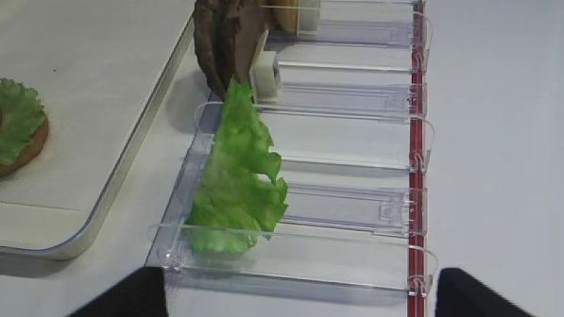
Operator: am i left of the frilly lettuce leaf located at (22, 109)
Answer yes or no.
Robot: No.
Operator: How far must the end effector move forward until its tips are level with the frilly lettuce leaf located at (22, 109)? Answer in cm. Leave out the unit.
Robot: 28.5
